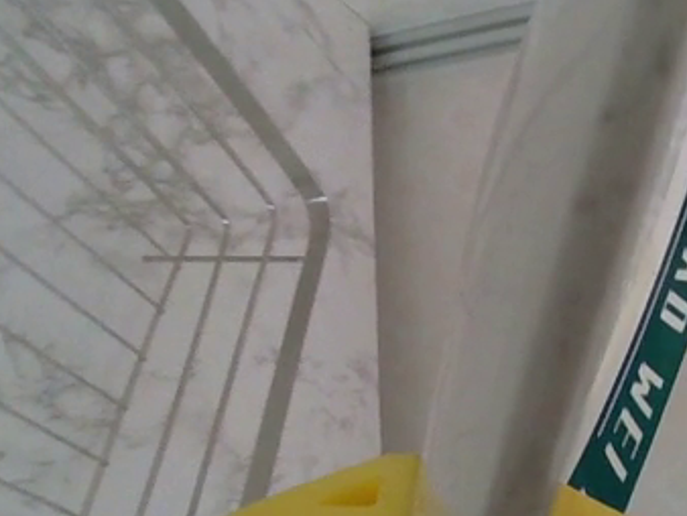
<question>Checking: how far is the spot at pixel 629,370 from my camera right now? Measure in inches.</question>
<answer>7.1</answer>
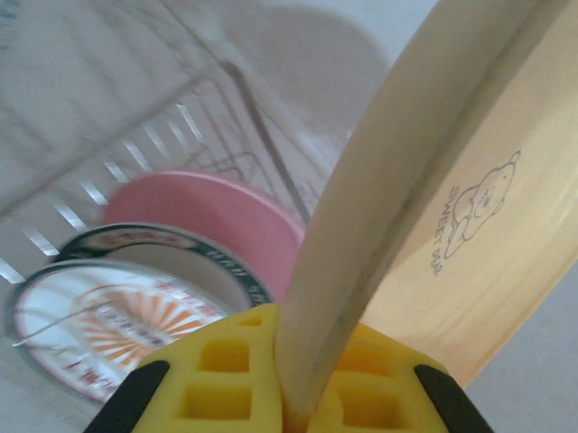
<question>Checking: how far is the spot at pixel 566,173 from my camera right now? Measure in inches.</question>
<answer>5.8</answer>
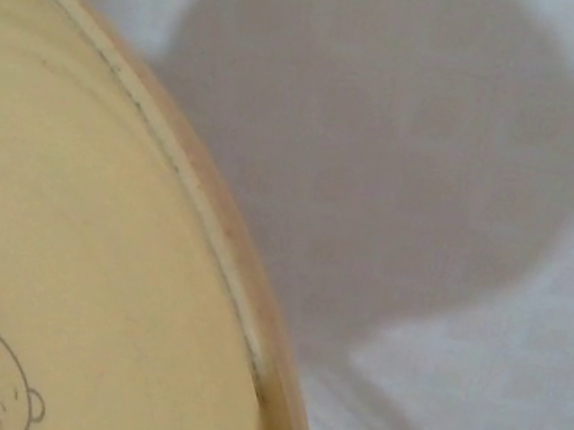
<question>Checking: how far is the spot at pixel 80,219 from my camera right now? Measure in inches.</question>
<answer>4.8</answer>
